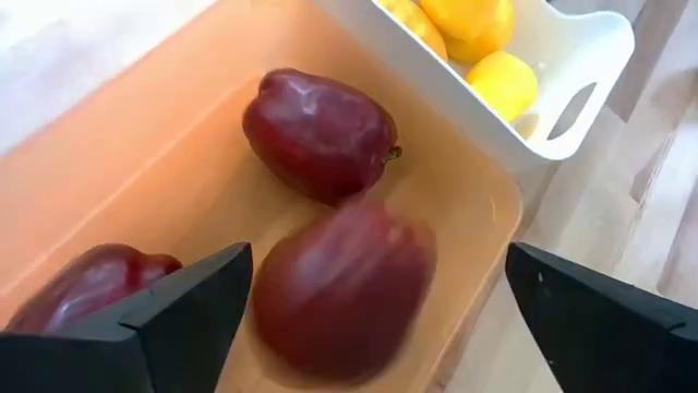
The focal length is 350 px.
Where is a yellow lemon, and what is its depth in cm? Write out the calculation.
Position in the image: (503, 80)
Edge pixels: (482, 59), (529, 106)
Apparent size = √((529 − 482)² + (106 − 59)²) = 66 px
Real size ≈ 4.4 cm
Distance = focal length × real size / apparent size = 350 × 4.4 / 66 = 23.3 cm
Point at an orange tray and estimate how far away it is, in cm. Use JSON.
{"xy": [142, 175], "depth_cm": 20.2}
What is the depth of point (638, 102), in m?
0.338
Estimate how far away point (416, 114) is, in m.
0.208
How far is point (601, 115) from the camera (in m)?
0.319
